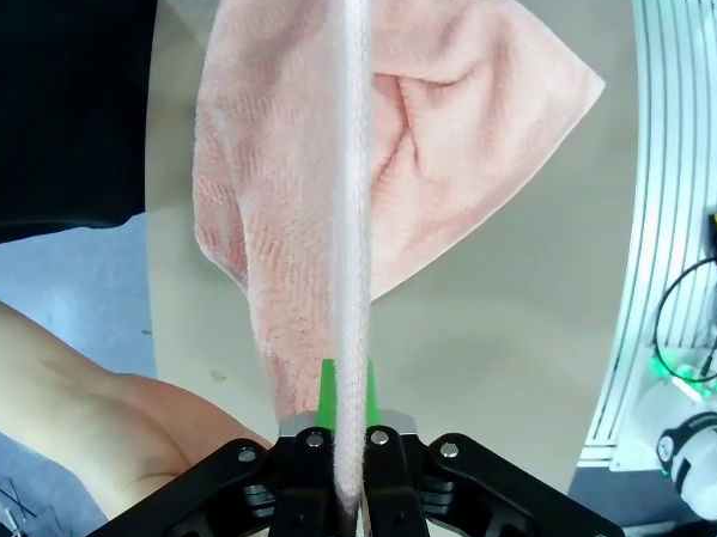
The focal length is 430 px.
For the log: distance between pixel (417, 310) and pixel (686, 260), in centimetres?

~45.9 centimetres

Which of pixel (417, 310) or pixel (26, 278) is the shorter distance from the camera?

pixel (417, 310)

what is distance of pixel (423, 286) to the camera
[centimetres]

Close to 48.2 centimetres.

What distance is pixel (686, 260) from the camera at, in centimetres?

The camera is 54.9 centimetres from pixel (686, 260).

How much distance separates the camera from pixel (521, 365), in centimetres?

Around 48.1 centimetres.

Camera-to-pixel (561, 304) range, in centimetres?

I'd estimate 45.8 centimetres.

